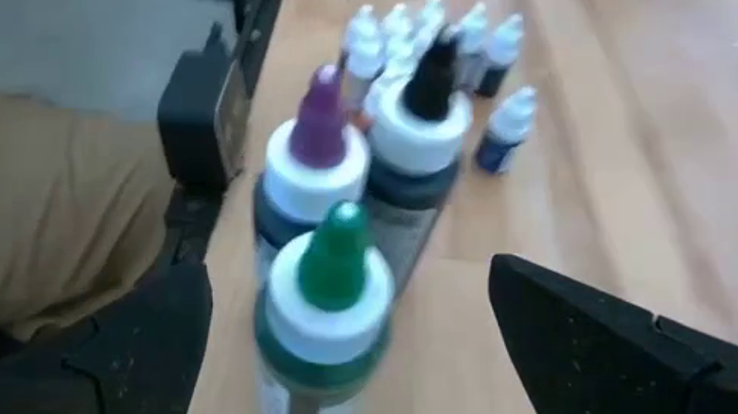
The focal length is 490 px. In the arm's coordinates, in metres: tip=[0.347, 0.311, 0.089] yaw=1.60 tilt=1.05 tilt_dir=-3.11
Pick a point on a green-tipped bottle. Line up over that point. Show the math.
Green-tipped bottle: at (327, 316)
Spot straight below the gripper: (353, 272)
Error right in the picture ~ -0.006 m
Error up in the picture ~ -0.011 m
Picture right, in the arm's axes = (cos(yaw), sin(yaw)) = (cos(1.60), sin(1.60)) = (-0.029, 1.000)
Picture up, in the arm's axes = (-sin(yaw), cos(yaw)) = (-1.000, -0.029)
Move = error right * picture right + error up * picture up = -0.006 * (-0.029, 1.000) + (-0.011) * (-1.000, -0.029) = (0.011, -0.006) m
New position = tip + move = (0.347, 0.311) + (0.011, -0.006) = (0.358, 0.305) m
Length of the move = sqrt(0.011**2 + (-0.006)**2) = 0.013 m
Lined up before moving (within 0.02 m)? 0.013 < 0.02, so yes
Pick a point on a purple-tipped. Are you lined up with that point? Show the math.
Purple-tipped: at (312, 163)
Spot straight below the gripper: (353, 272)
Error right in the picture ~ -0.009 m
Error up in the picture ~ 0.027 m
Picture right, in the arm's axes = (cos(yaw), sin(yaw)) = (cos(1.60), sin(1.60)) = (-0.029, 1.000)
Picture up, in the arm's axes = (-sin(yaw), cos(yaw)) = (-1.000, -0.029)
Move = error right * picture right + error up * picture up = -0.009 * (-0.029, 1.000) + 0.027 * (-1.000, -0.029) = (-0.027, -0.010) m
New position = tip + move = (0.347, 0.311) + (-0.027, -0.010) = (0.320, 0.301) m
Length of the move = sqrt((-0.027)**2 + (-0.010)**2) = 0.029 m
Lined up (within 0.02 m)? 0.029 >= 0.02, so no
